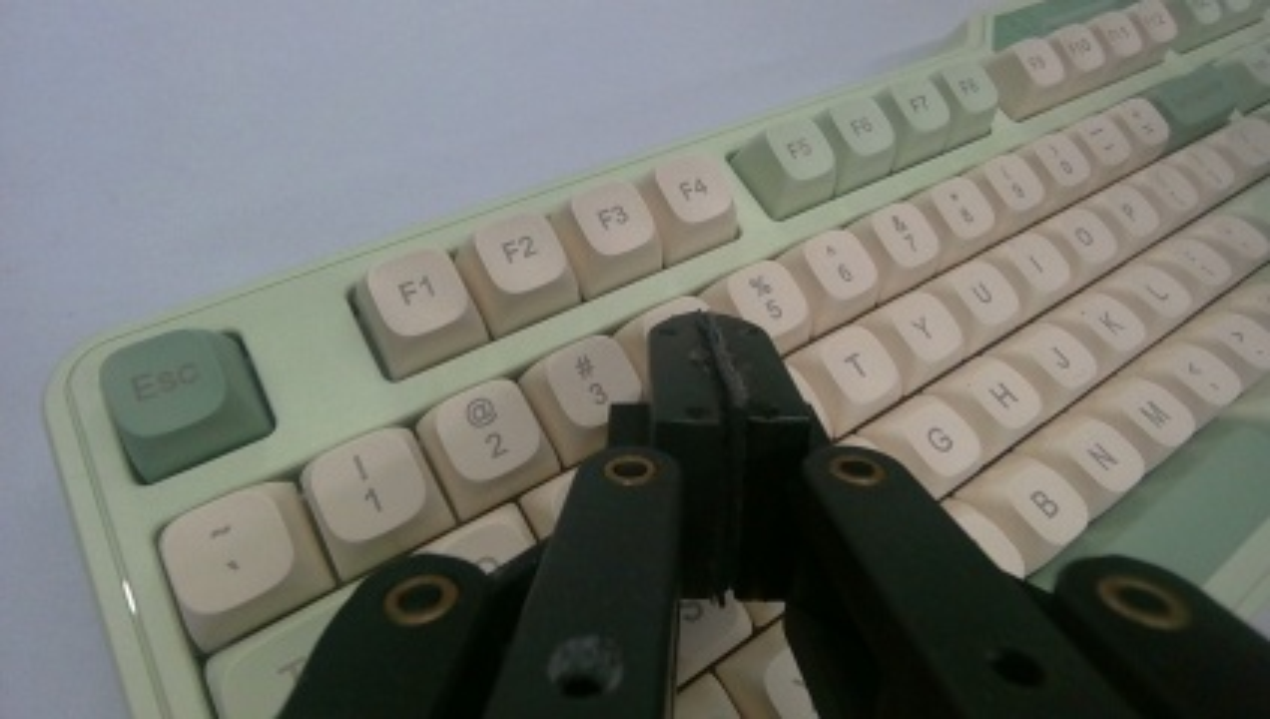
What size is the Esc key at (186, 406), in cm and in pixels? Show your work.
Real size: about 2.0 cm
Edge pixels: (158, 336), (209, 461)
Size in the image = sqrt((209 - 158)^2 + (461 - 336)^2) = 135 px
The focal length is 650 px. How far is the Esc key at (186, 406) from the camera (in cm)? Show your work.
Distance from the camera = focal length * real size / size in the image = 650 * 2.0 / 135 = 9.6 cm
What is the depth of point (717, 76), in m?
0.21
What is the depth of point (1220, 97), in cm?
18.3
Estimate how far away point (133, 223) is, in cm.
14.9
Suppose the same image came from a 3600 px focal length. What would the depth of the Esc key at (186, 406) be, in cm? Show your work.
Distance from the camera = focal length * real size / size in the image = 3600 * 2.0 / 135 = 53.3 cm
